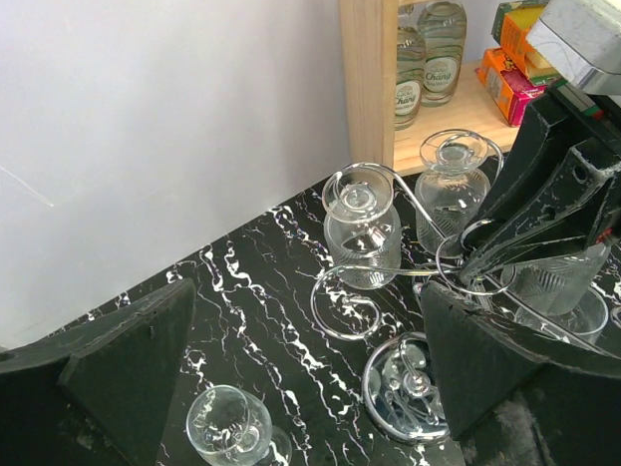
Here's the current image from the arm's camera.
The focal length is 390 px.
How far from the camera would you say pixel 224,97 is?
A) 279 millimeters
B) 577 millimeters
C) 135 millimeters
B) 577 millimeters
Which is farther out, pixel 582,213 or pixel 456,74?
A) pixel 582,213
B) pixel 456,74
B) pixel 456,74
Which is closer: pixel 309,210, pixel 539,79?
A) pixel 309,210
B) pixel 539,79
B) pixel 539,79
